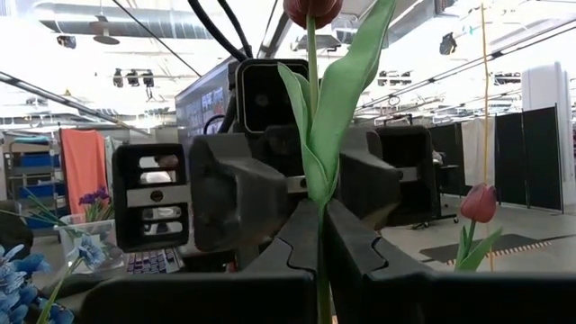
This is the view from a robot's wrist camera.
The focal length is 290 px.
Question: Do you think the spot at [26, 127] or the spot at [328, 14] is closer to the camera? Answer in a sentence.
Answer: The nearer to the camera, of the spot at [26, 127] and the spot at [328, 14], is the spot at [328, 14].

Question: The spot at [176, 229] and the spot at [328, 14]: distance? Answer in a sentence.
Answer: Measured in 3D, the distance from the spot at [176, 229] to the spot at [328, 14] is 0.14 m.

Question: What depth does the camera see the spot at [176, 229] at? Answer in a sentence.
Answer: The range from the camera to the spot at [176, 229] is 0.17 m.

